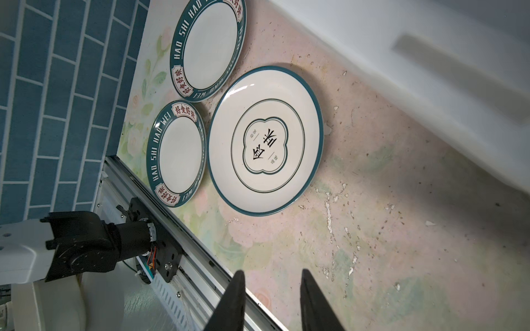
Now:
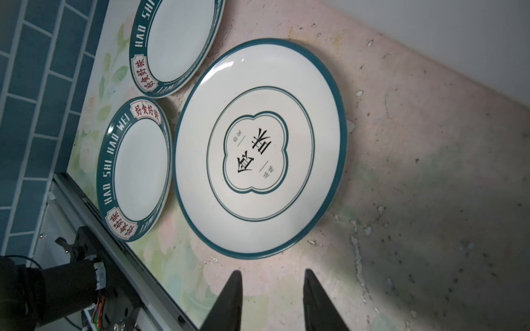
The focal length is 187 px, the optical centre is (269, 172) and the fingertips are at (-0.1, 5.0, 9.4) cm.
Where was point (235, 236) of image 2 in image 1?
[250, 202]
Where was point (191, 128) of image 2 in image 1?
[219, 126]
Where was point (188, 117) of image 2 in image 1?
[217, 118]
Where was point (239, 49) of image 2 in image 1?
[254, 71]
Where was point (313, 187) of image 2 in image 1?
[302, 170]
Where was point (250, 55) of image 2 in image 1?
[262, 76]
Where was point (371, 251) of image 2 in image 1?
[337, 212]
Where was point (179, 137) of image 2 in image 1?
[211, 133]
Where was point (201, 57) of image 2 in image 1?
[228, 73]
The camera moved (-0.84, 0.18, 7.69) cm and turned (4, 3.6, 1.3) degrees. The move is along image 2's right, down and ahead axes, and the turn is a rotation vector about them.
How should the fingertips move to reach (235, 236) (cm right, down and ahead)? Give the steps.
Match in image 1: (250, 202)
Lens distortion: small, but non-square pixels can throw off triangulation
Depth ≈ 17.2 cm
Right of the camera ≈ -3.2 cm
Down from the camera ≈ 5.5 cm
From the fingertips = (right, down, depth) − fingertips = (-3.2, 5.5, 17.2) − (-0.1, 5.0, 9.4) = (-3.1, 0.5, 7.8) cm
Is that point where the fingertips would close? no
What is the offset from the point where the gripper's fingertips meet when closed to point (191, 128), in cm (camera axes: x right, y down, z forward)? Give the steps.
Match in image 1: (219, 126)
Lens distortion: small
With the camera's turn undone = (219, 126) rotated by (-4, -3.6, -1.3) degrees = (206, 140)
Disparity in x = 206 − 191 = 15 px
Pixels from centre = 206 − 269 = -63 px
Depth = (focal length × move right − pixels from centre × move ahead) / disparity = (187 × (-0.84) − (-63) × 7.69) / 15 = (-157.08 − (-484.47)) / 15 = 327.39 / 15 = 21.8 cm
Right of the camera ≈ -9.1 cm
Down from the camera ≈ -4.9 cm
From the fingertips = (right, down, depth) − fingertips = (-9.1, -4.9, 21.8) − (-0.1, 5.0, 9.4) = (-9.0, -9.9, 12.4) cm
Is that point where the fingertips would close? no
